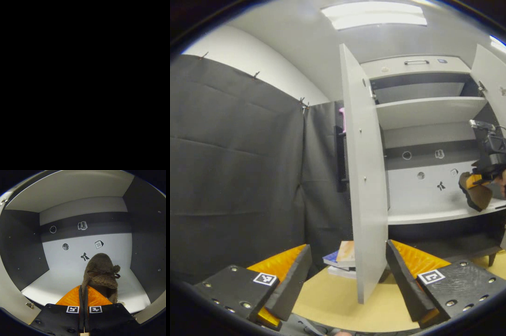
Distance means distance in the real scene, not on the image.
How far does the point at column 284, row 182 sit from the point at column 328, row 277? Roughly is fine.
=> 32 inches
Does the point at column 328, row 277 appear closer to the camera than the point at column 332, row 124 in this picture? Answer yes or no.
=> Yes
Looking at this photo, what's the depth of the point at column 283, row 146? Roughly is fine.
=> 44 inches
